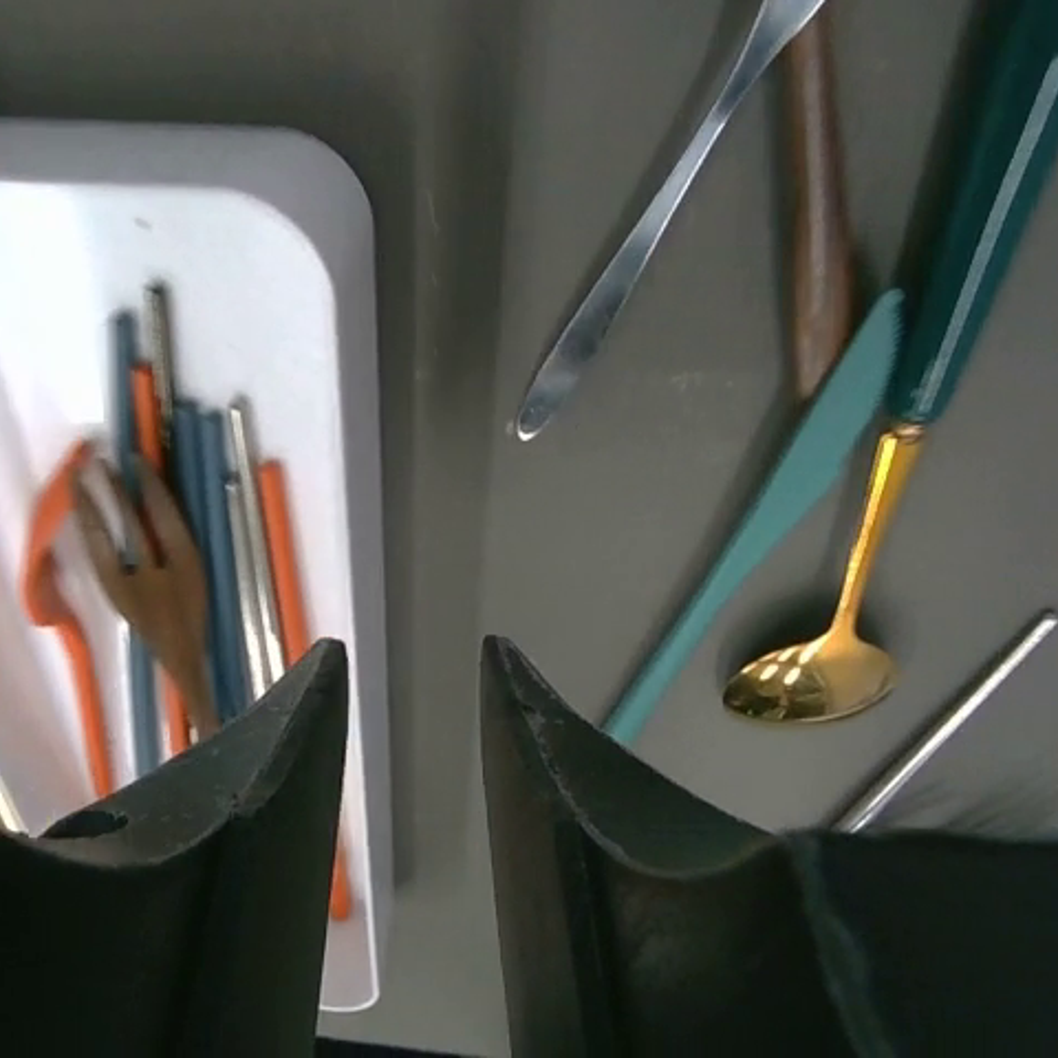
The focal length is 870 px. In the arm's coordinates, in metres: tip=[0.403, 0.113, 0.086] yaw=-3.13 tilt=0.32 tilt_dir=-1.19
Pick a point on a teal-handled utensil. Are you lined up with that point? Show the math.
Teal-handled utensil: pixel (1043, 56)
Where the gripper would land: (446, 488)
Gap right in the picture ≈ 0.089 m
Gap up in the picture ≈ 0.090 m
Picture right, in the arm's axes = (cos(yaw), sin(yaw)) = (cos(-3.13), sin(-3.13)) = (-1.000, -0.012)
Picture up, in the arm's axes = (-sin(yaw), cos(yaw)) = (0.012, -1.000)
Move = gap right × picture right + gap up × picture up = 0.089 × (-1.000, -0.012) + 0.090 × (0.012, -1.000) = (-0.088, -0.091) m
New position = tip + move = (0.403, 0.113) + (-0.088, -0.091) = (0.315, 0.022) m
Length of the move = √((-0.088)² + (-0.091)²) = 0.127 m
Lined up (within 0.02 m)? 0.127 ≥ 0.02, so no
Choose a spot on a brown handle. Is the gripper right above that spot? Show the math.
Brown handle: pixel (823, 287)
Where the gripper would land: (446, 488)
Gap right in the picture ≈ 0.069 m
Gap up in the picture ≈ 0.052 m
Picture right, in the arm's axes = (cos(yaw), sin(yaw)) = (cos(-3.13), sin(-3.13)) = (-1.000, -0.012)
Picture up, in the arm's axes = (-sin(yaw), cos(yaw)) = (0.012, -1.000)
Move = gap right × picture right + gap up × picture up = 0.069 × (-1.000, -0.012) + 0.052 × (0.012, -1.000) = (-0.068, -0.053) m
New position = tip + move = (0.403, 0.113) + (-0.068, -0.053) = (0.335, 0.060) m
Length of the move = √((-0.068)² + (-0.053)²) = 0.086 m
Lined up (within 0.02 m)? 0.086 ≥ 0.02, so no
